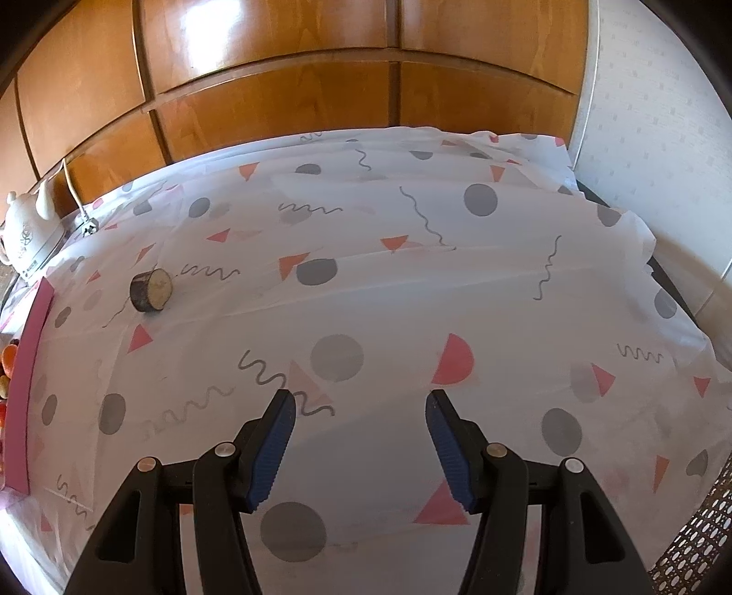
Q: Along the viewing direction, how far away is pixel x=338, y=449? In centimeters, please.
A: Approximately 12.6 cm.
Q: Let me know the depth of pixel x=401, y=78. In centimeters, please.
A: Around 30.8 cm.
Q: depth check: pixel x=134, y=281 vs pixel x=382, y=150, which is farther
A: Looks like pixel x=382, y=150.
